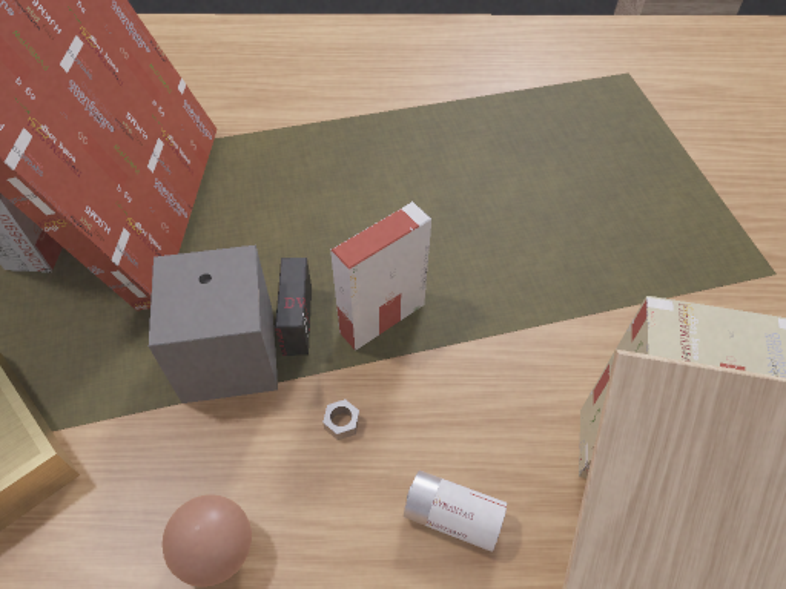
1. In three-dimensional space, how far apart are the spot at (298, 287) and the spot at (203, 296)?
approx. 6.5 centimetres
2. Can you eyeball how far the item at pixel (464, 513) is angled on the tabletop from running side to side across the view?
approx. 21 degrees
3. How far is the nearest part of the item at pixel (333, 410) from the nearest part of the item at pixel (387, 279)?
approx. 3.9 centimetres
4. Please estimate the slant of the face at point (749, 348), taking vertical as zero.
approx. 90 degrees
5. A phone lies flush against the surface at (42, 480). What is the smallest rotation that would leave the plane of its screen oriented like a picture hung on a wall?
approx. 0 degrees
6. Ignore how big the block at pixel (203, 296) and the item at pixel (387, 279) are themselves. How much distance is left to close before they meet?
approx. 4.2 centimetres
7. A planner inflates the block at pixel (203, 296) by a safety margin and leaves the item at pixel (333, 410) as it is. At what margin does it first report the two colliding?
approx. 3.5 centimetres
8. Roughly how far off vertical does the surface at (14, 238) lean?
approx. 0 degrees
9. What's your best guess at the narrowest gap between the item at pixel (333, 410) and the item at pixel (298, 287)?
approx. 4.2 centimetres
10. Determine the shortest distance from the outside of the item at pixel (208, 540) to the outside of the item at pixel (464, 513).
approx. 7.9 centimetres
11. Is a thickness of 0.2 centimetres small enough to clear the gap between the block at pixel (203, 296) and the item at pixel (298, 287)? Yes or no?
yes
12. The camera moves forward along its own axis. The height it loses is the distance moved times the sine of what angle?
approx. 55 degrees
